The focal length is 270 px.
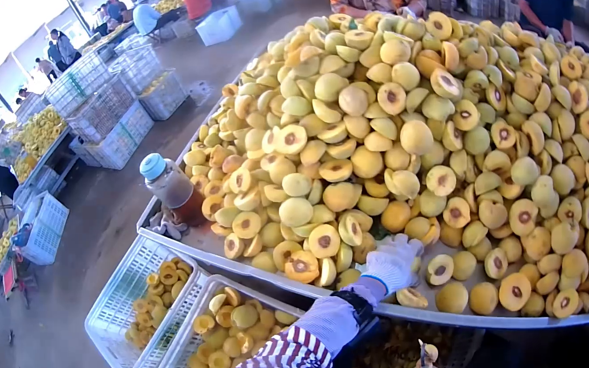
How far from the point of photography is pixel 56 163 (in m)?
2.014

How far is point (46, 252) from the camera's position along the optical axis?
127.8cm

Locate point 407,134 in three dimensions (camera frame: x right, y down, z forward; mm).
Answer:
(225, -95, 501)

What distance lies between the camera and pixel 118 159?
1742 mm

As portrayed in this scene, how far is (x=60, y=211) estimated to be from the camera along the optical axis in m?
1.545

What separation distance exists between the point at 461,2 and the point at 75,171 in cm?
425.0

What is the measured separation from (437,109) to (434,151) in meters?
0.090

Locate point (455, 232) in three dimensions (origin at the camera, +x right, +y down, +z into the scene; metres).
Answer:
(0.355, 0.109, 0.516)

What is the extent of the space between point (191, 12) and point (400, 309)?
3.335 m

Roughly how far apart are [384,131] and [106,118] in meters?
1.876

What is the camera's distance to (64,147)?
6.739ft

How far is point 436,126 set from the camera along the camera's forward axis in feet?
1.653

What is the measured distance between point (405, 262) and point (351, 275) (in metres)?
0.121

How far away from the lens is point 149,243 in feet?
3.281

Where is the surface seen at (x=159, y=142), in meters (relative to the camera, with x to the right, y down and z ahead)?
(-0.991, -0.301, 1.819)

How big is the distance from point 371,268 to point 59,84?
2.198 m

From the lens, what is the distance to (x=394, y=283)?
42.1 cm

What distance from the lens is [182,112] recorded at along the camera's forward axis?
205.9 cm
